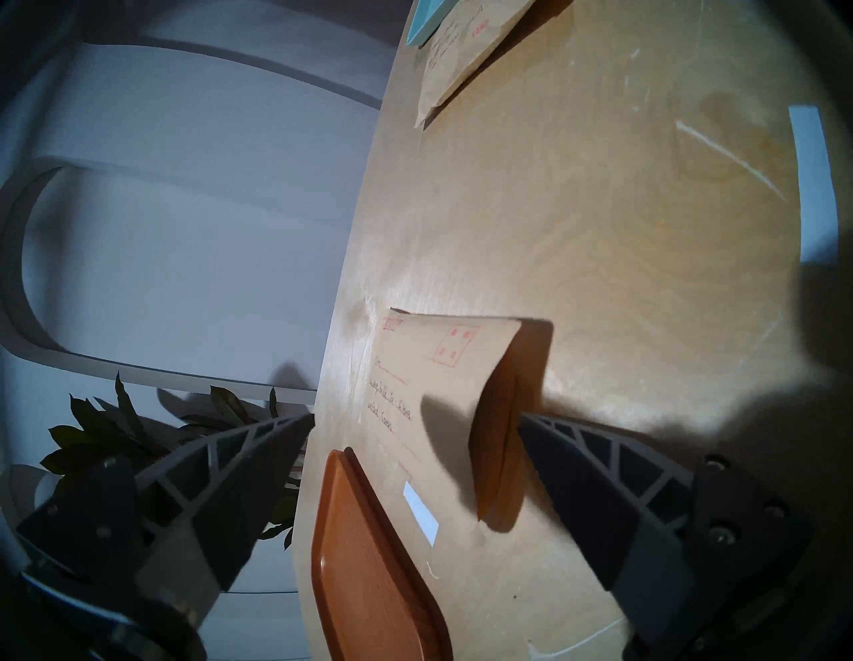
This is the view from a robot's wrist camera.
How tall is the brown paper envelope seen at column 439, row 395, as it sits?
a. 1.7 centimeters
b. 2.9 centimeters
b.
